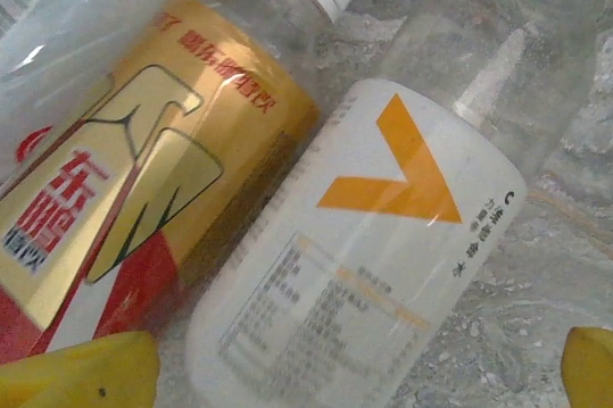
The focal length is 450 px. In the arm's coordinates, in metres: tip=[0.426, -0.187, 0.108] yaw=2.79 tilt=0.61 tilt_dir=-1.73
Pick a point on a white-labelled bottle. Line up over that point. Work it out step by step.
White-labelled bottle: pixel (362, 255)
Spot straight below the gripper: (367, 339)
Error right in the image ≈ -0.001 m
Error up in the image ≈ 0.021 m
Image right, in the arm's axes = (cos(yaw), sin(yaw)) = (cos(2.79), sin(2.79)) = (-0.939, 0.344)
Image up, in the arm's axes = (-sin(yaw), cos(yaw)) = (-0.344, -0.939)
Move = error right × image right + error up × image up = -0.001 × (-0.939, 0.344) + 0.021 × (-0.344, -0.939) = (-0.006, -0.020) m
New position = tip + move = (0.426, -0.187) + (-0.006, -0.020) = (0.420, -0.207) m
Length of the move = √((-0.006)² + (-0.020)²) = 0.021 m
Already lined up (within 0.02 m)? 0.021 ≥ 0.02, so no
